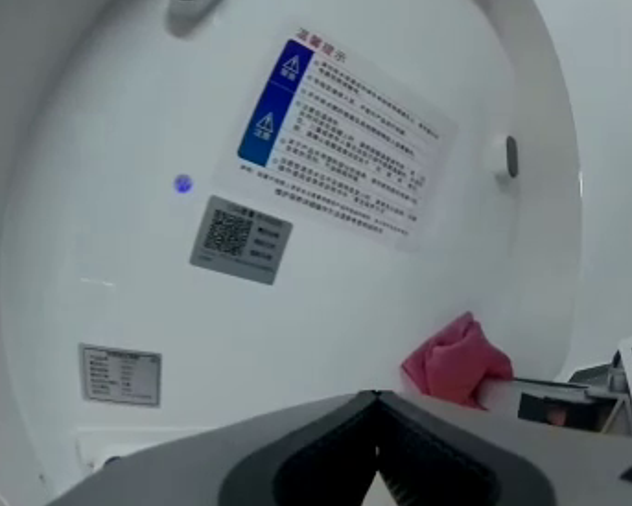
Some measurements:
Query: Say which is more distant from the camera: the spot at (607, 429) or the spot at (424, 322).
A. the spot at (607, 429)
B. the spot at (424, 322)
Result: B
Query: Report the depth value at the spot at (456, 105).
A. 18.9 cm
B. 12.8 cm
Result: A
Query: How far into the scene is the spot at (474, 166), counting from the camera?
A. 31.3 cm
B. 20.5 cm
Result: B
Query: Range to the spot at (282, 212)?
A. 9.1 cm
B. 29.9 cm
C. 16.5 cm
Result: C
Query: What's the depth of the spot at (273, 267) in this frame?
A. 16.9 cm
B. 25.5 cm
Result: A
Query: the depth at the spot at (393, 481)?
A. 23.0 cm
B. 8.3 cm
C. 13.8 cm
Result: B
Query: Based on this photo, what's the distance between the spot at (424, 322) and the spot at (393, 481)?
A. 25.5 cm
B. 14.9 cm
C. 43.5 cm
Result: B
